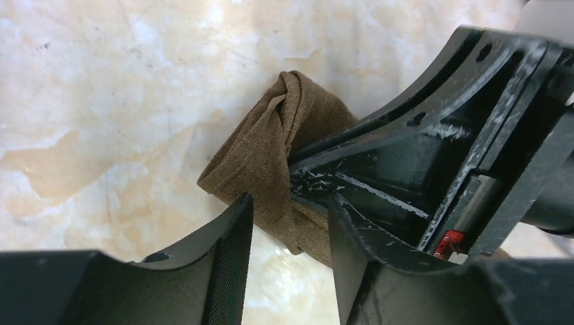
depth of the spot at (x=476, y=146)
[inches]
approximately 4.5 in
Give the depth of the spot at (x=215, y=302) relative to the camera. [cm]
approximately 7.1 cm
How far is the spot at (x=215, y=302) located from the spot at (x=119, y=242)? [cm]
approximately 10.5 cm
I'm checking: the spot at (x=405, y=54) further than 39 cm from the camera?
no
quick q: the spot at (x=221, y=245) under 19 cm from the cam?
yes
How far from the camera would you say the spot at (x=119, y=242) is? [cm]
approximately 15.1 cm
